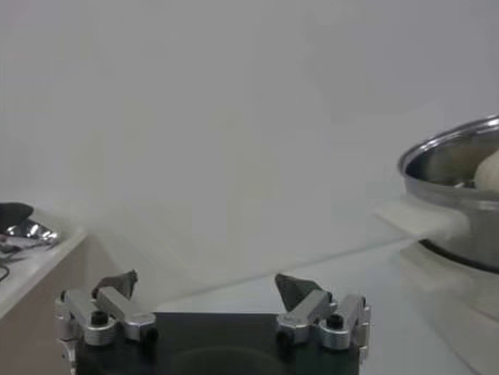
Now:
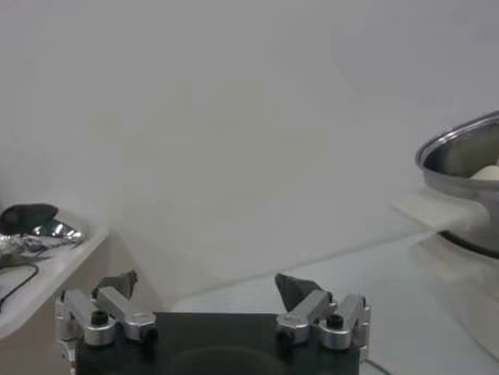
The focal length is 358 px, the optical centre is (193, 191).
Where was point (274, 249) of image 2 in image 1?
[255, 254]
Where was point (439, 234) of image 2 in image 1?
[420, 242]
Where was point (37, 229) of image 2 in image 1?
[10, 229]
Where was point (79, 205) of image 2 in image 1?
[56, 205]
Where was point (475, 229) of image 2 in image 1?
[455, 238]
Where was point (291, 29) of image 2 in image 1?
[276, 32]
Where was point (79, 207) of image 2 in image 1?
[56, 207]
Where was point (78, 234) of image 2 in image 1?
[54, 235]
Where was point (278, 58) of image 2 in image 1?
[263, 60]
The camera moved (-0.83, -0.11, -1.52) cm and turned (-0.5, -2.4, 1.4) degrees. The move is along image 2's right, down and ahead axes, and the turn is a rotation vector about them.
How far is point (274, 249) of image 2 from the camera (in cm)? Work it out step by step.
Same point in image 1: (255, 254)
Lens distortion: small
Corrected for the turn = (255, 254) rotated by (0.5, 2.4, -1.4) degrees = (272, 250)
Shift in x = 272 - 274 = -2 px, too small to triangulate
Depth ≈ 72.6 cm
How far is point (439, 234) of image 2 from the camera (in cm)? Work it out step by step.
Same point in image 1: (420, 242)
Lens distortion: small
Corrected for the turn = (420, 242) rotated by (0.5, 2.4, -1.4) degrees = (443, 234)
Shift in x = 443 - 439 = 4 px, too small to triangulate
Depth ≈ 38.3 cm
